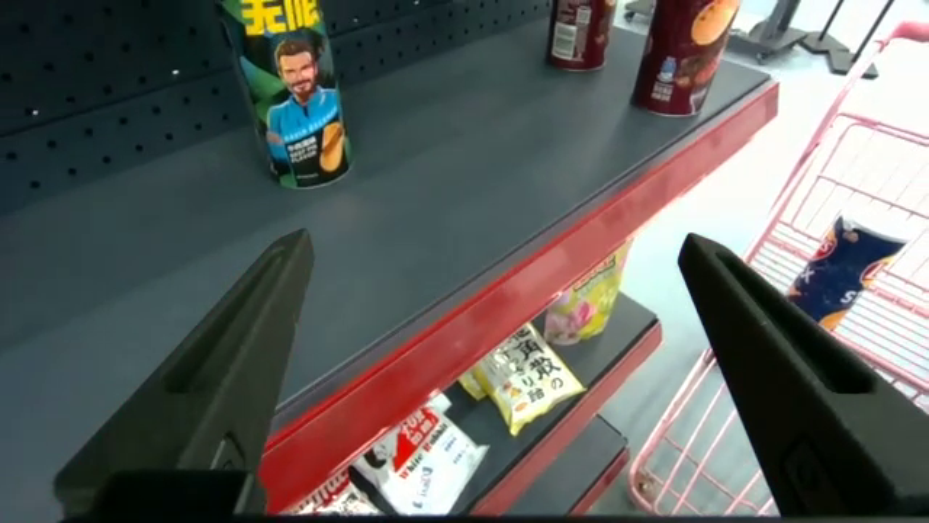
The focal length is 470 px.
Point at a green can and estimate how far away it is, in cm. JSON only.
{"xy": [276, 28], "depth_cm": 29.0}
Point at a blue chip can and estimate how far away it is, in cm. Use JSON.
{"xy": [857, 252], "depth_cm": 52.2}
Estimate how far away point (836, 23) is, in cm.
284.9
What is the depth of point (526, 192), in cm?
36.5
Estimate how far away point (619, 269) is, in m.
0.721
